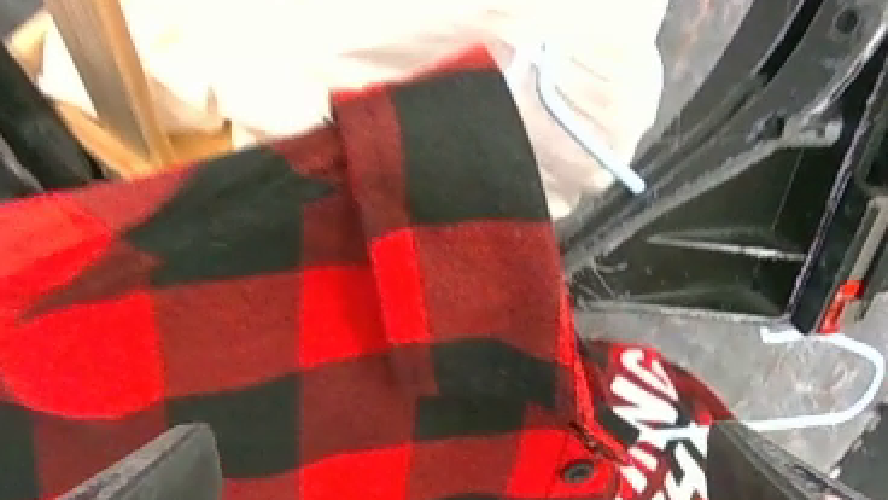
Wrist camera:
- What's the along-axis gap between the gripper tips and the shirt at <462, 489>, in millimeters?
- about 77mm
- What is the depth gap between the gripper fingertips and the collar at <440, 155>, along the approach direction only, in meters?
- about 0.093m
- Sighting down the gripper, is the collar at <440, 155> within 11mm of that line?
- nope
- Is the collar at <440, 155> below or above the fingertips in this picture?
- above
